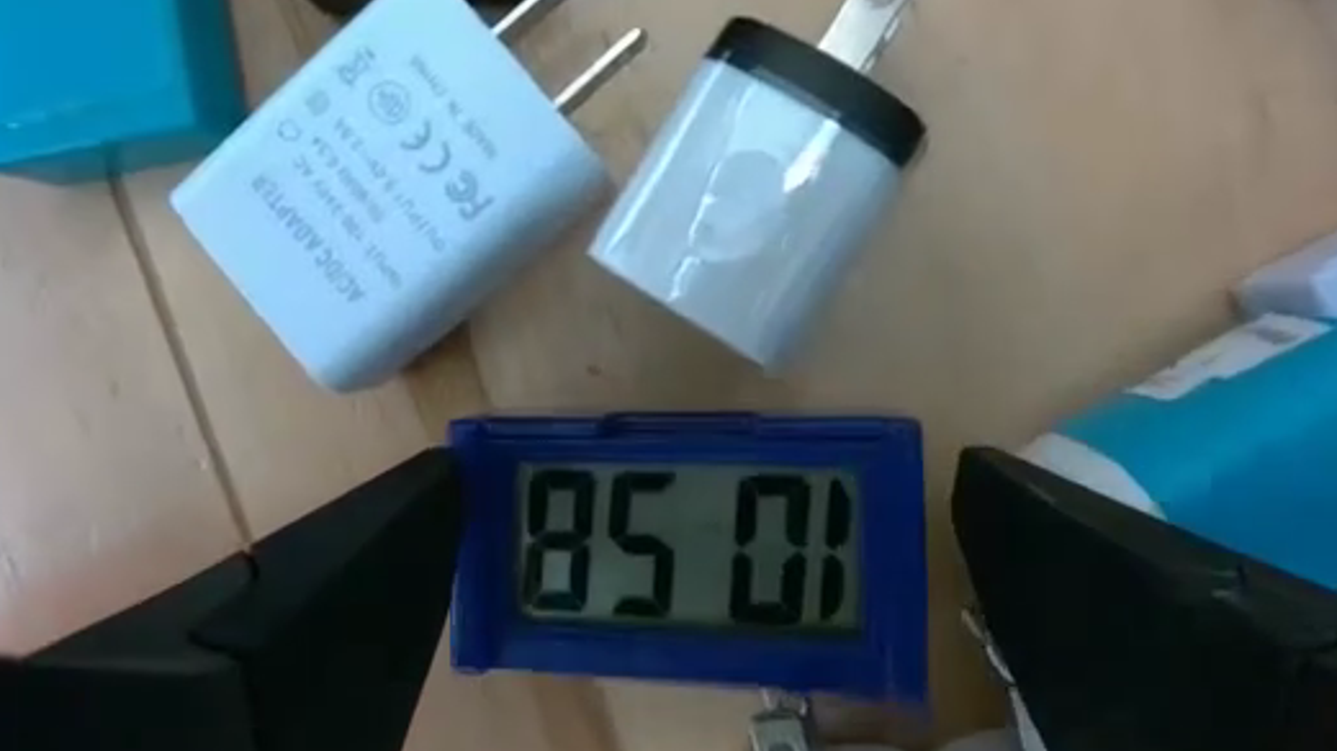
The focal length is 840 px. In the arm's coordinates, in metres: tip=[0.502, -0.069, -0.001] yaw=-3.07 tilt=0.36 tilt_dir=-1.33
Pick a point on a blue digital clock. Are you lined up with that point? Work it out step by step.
Blue digital clock: pixel (685, 556)
Going straight down, the gripper lands at: (719, 479)
Offset right in the image ≈ -0.005 m
Offset up in the image ≈ -0.008 m
Image right, in the arm's axes = (cos(yaw), sin(yaw)) = (cos(-3.07), sin(-3.07)) = (-0.997, -0.072)
Image up, in the arm's axes = (-sin(yaw), cos(yaw)) = (0.072, -0.997)
Move = offset right × image right + offset up × image up = -0.005 × (-0.997, -0.072) + (-0.008) × (0.072, -0.997) = (0.004, 0.008) m
New position = tip + move = (0.502, -0.069) + (0.004, 0.008) = (0.506, -0.061) m
Distance to move = √(0.004² + 0.008²) = 0.009 m
Lined up (within 0.02 m)? 0.009 < 0.02, so yes
